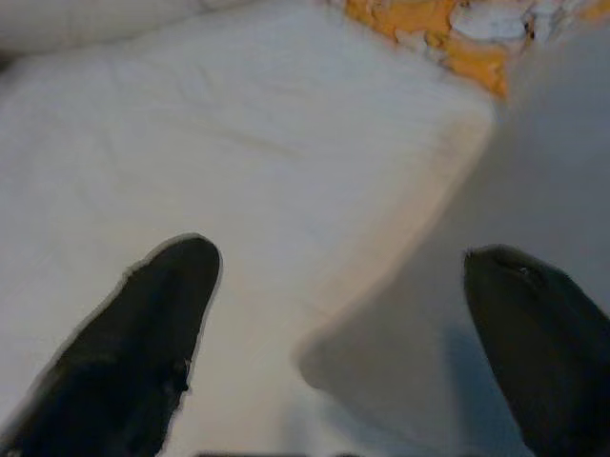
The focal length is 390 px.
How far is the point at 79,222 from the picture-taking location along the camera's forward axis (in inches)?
16.11

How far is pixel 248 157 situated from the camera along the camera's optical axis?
44.8 centimetres

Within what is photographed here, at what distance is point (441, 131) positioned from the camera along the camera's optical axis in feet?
1.413

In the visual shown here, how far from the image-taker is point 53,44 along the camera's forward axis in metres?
0.793

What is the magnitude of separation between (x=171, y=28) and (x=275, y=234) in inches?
27.20

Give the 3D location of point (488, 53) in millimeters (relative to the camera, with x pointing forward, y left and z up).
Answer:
(523, -243, 238)

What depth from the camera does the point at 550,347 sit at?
0.071 m

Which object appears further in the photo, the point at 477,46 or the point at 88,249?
the point at 477,46

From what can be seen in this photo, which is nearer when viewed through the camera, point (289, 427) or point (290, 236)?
point (289, 427)

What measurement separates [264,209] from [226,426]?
19.9 cm

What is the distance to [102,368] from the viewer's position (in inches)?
2.33

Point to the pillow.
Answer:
(542, 171)

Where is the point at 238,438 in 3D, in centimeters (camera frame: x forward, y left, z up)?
(23.8, 4.3, -12.9)

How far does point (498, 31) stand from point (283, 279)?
50.6 cm

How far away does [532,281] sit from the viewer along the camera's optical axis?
3.13 inches

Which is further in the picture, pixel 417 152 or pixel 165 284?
pixel 417 152

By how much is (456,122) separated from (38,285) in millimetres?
456

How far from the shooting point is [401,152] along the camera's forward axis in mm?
415
